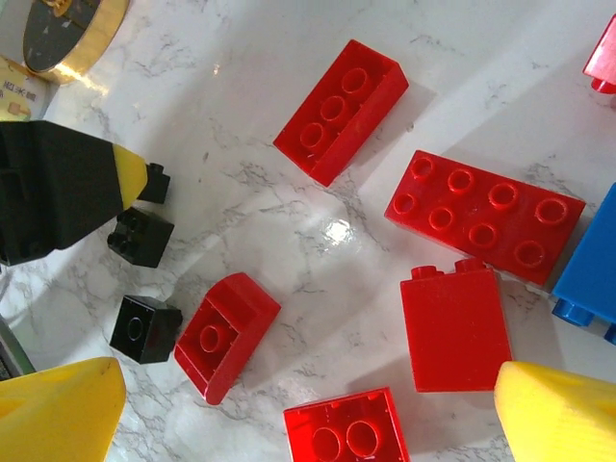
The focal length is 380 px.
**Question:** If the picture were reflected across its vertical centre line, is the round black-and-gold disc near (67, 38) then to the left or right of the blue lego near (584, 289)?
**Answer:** right

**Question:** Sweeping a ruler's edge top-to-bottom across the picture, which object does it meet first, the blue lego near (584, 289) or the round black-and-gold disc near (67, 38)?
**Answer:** the round black-and-gold disc

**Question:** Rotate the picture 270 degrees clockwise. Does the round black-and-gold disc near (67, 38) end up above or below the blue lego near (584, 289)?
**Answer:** below

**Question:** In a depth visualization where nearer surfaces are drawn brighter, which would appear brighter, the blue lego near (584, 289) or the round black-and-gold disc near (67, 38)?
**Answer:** the blue lego

